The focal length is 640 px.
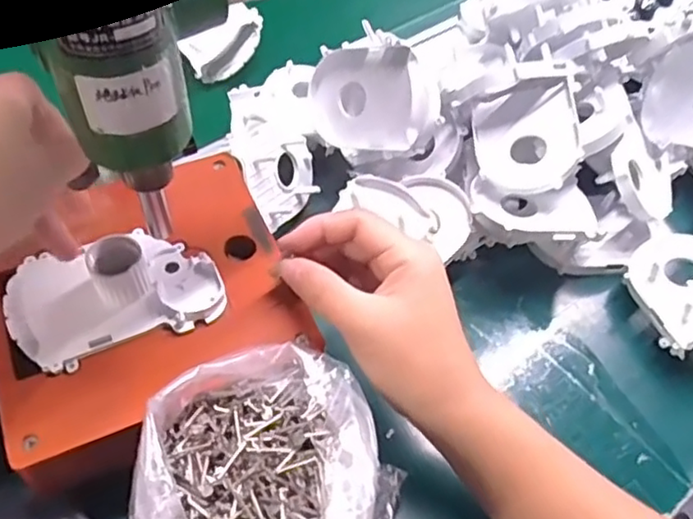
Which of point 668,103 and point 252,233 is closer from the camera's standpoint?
point 252,233

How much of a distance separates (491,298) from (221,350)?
19.1cm

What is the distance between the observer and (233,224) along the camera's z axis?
364 millimetres

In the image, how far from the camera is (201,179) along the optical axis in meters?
0.381

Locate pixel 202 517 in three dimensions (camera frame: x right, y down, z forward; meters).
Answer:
(-0.057, 0.103, 0.256)

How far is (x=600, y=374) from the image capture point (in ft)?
1.315

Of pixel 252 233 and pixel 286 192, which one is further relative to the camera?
pixel 286 192

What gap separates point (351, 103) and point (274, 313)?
170 mm

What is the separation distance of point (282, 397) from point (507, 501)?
11.6 centimetres

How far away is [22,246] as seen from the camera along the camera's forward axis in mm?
341

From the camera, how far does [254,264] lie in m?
0.352

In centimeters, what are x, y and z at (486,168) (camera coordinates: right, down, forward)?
(9.1, -5.9, 41.7)

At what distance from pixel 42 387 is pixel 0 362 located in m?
0.024

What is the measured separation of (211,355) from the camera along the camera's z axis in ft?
1.051

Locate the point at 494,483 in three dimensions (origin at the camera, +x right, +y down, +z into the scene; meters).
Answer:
(0.069, 0.105, 0.300)

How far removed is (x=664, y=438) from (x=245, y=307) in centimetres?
25.5

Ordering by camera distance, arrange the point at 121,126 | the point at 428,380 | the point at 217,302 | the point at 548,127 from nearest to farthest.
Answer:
the point at 121,126, the point at 428,380, the point at 217,302, the point at 548,127

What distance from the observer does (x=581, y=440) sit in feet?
1.227

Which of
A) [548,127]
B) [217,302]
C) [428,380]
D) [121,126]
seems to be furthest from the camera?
[548,127]

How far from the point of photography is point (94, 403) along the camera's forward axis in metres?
0.305

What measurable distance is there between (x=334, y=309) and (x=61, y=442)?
138 millimetres

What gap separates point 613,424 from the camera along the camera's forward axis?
38.0cm

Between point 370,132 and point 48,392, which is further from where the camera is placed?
point 370,132
